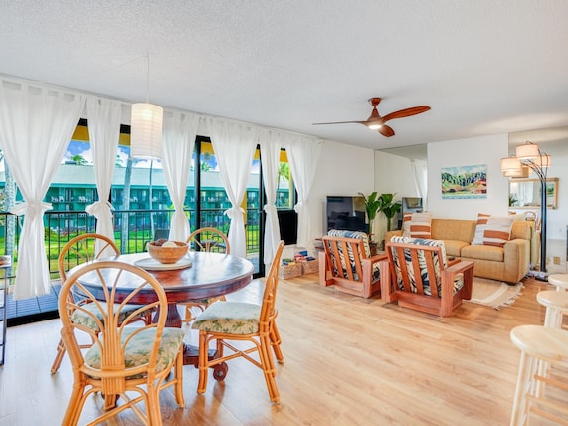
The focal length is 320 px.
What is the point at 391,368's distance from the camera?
2.29m

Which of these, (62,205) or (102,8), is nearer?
(102,8)

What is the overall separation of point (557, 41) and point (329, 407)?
2942 mm

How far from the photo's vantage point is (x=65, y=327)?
4.42 feet

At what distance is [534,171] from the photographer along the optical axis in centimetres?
509

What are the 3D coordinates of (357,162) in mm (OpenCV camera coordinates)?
(1550, -1061, 6698)

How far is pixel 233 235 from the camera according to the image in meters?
4.52

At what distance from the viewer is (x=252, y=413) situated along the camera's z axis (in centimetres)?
179

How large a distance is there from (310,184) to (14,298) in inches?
165

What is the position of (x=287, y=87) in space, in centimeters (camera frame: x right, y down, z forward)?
(4, -127, 320)

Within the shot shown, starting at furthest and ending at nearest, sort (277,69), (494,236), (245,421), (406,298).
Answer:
(494,236), (406,298), (277,69), (245,421)

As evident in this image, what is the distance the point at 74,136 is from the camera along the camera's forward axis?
3544mm

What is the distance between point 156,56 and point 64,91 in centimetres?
135

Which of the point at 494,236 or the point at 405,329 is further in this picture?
the point at 494,236

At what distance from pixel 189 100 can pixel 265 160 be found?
5.16 feet

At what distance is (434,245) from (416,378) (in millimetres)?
1351

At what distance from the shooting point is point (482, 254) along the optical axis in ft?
15.7

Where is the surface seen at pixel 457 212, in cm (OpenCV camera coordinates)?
(324, -1, 599)

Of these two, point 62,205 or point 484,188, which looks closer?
point 62,205

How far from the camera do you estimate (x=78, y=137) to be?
11.7ft

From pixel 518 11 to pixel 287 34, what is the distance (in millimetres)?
1414

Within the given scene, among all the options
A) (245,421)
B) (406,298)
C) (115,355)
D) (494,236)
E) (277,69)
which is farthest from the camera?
(494,236)

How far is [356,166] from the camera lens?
6.67 m
